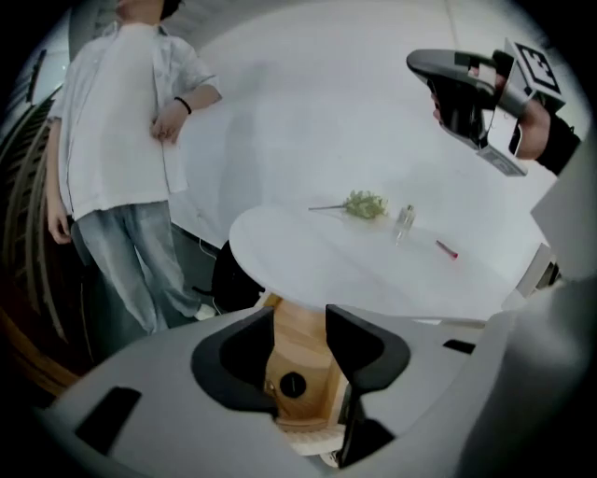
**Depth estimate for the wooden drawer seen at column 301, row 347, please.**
about 313 millimeters

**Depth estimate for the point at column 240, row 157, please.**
about 814 millimeters

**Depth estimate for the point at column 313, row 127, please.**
about 581 millimeters

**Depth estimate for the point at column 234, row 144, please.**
about 790 millimeters

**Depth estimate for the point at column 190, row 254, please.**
about 1391 millimeters

